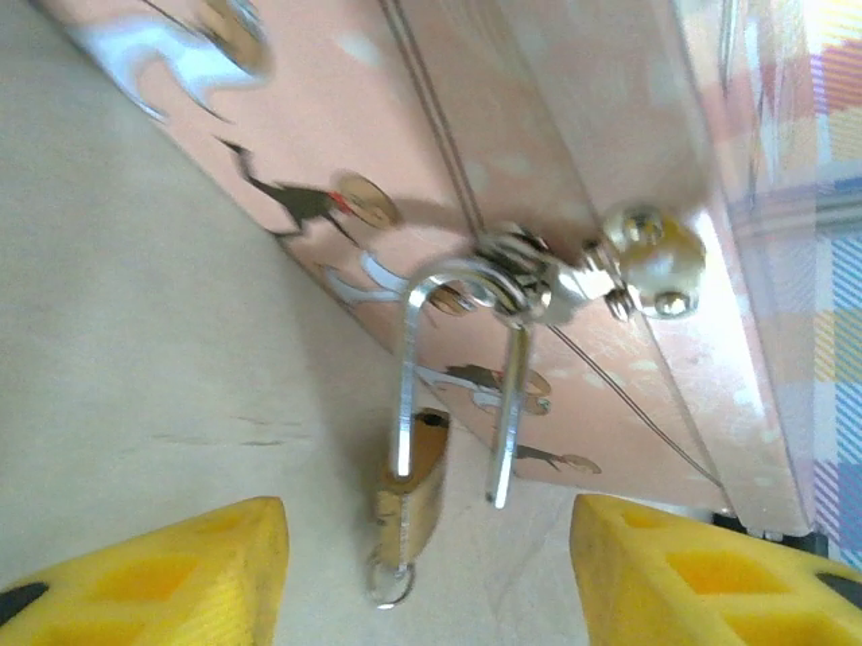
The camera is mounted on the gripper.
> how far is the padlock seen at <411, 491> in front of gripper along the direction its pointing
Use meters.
Approximately 0.019 m.
